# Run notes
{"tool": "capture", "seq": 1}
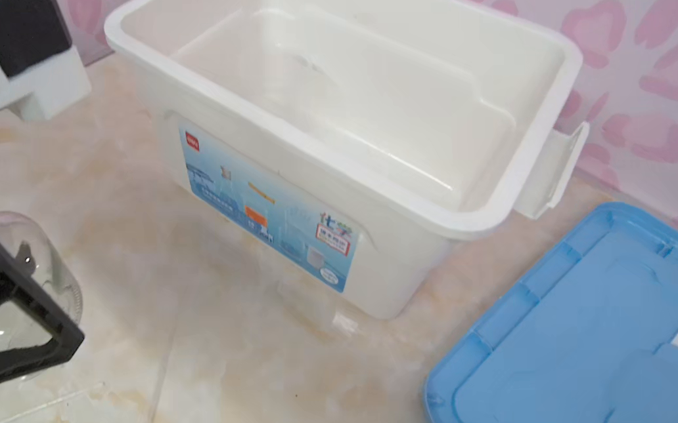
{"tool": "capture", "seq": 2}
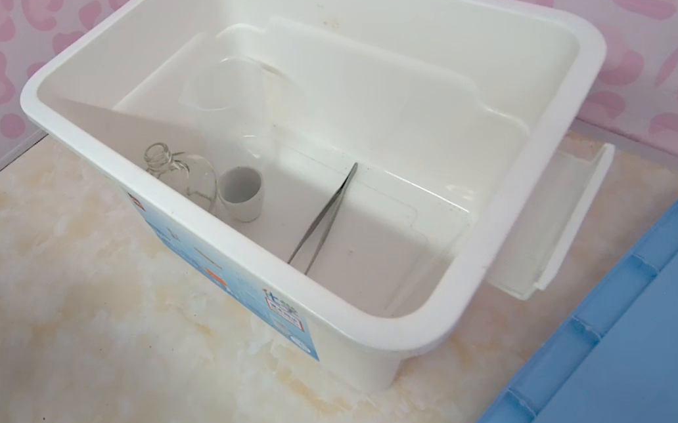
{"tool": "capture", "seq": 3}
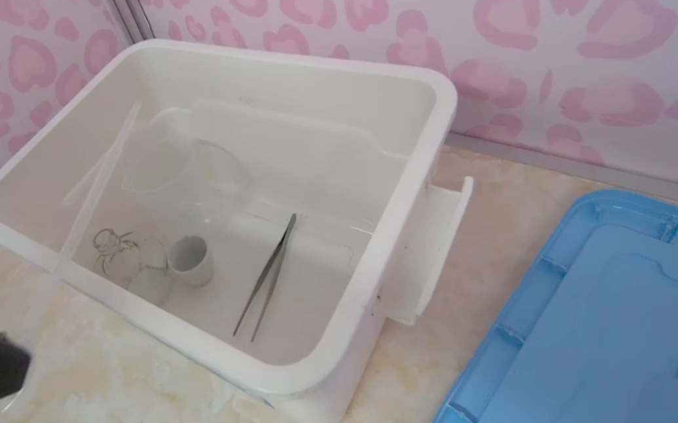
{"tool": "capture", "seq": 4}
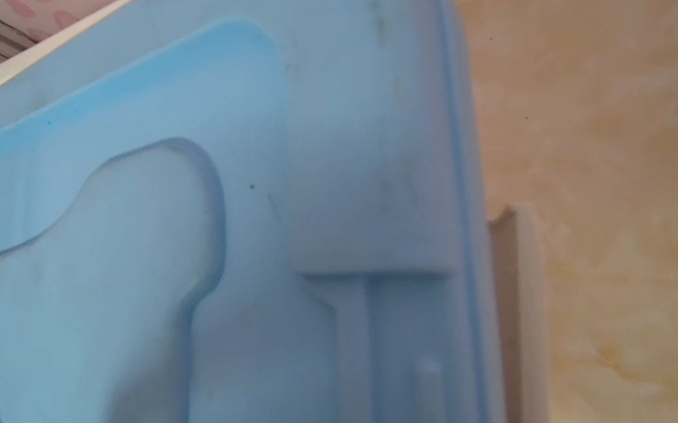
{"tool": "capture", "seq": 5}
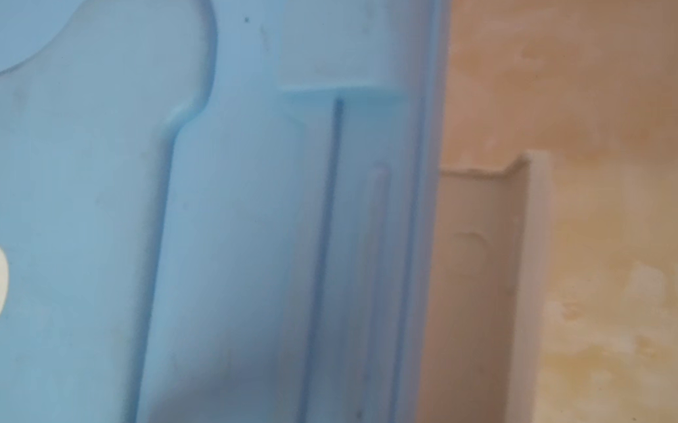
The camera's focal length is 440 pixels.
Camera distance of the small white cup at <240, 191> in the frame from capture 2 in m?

0.419

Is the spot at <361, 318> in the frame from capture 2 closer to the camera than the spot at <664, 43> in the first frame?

Yes

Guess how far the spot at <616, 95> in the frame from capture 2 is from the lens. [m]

0.479

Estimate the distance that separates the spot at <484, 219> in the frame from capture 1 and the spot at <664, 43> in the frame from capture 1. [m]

0.356

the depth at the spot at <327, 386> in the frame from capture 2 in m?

0.341

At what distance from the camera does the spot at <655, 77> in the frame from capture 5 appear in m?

0.230

